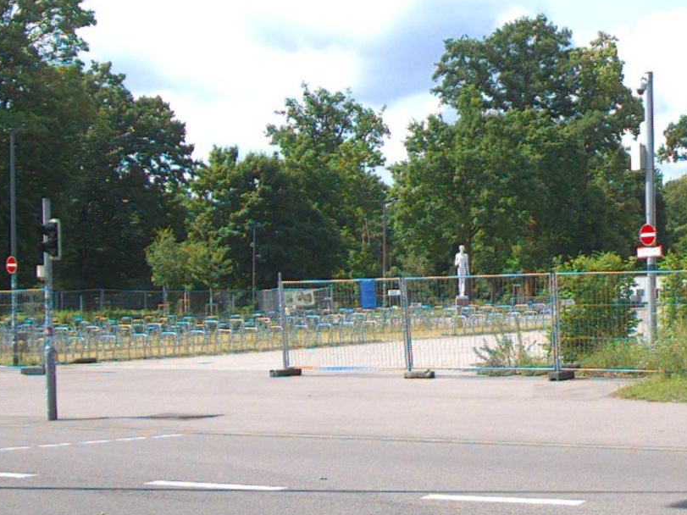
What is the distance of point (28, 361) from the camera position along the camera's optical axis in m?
38.8

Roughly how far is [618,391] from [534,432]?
545cm

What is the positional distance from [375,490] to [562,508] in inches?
83.6

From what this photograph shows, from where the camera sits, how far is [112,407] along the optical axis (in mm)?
24798

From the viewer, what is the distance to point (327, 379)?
2864cm

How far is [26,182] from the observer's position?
6668 centimetres

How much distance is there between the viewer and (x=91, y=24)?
73.2 meters

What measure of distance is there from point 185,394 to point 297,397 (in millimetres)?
2901

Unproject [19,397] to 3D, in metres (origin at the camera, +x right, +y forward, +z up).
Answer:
(-6.20, 27.48, -2.61)

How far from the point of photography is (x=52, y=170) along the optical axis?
219 ft

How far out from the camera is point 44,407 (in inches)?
1003

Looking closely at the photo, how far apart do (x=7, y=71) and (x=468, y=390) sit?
46.7m

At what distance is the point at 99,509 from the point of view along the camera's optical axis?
1135 centimetres

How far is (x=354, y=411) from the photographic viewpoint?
72.0 feet

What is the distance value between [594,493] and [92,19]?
64.8 meters

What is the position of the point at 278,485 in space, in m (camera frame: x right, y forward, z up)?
(-0.60, 12.88, -2.03)

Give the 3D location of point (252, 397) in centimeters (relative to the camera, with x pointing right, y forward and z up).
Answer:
(-164, 2533, -244)

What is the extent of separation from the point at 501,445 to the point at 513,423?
250cm
